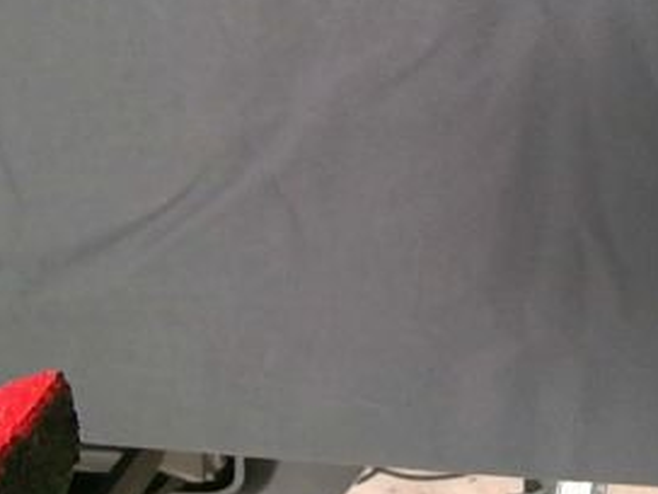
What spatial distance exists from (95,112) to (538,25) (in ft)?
0.407

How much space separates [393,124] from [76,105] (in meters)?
0.088

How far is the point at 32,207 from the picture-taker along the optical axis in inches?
11.05

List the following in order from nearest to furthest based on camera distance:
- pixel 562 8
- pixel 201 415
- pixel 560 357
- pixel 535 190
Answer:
pixel 562 8 → pixel 535 190 → pixel 560 357 → pixel 201 415

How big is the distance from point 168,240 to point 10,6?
0.256 ft

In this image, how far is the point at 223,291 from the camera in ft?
0.939

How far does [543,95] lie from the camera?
245 millimetres

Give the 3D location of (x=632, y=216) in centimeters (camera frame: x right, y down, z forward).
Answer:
(8.7, -0.9, 25.7)

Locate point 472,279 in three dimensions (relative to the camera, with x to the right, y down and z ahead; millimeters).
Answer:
(43, 9, 274)

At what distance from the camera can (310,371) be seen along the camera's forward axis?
0.295m

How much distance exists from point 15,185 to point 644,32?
7.16 inches

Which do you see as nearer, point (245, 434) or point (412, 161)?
point (412, 161)

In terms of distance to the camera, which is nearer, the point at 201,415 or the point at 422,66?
the point at 422,66

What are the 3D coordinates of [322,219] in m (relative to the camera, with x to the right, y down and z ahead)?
(-0.001, -0.008, 0.271)

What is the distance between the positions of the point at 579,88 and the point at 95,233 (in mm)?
146

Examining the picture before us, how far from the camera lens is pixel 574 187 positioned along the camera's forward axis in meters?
0.256

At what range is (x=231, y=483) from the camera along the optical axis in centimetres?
103.6

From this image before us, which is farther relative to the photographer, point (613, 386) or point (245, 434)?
point (245, 434)

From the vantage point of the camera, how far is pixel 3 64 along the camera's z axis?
0.261 metres

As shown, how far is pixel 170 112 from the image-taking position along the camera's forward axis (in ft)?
0.857

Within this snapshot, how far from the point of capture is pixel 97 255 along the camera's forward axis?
286 millimetres

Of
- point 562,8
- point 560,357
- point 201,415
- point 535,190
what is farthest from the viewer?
point 201,415

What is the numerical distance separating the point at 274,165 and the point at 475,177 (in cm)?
5.7
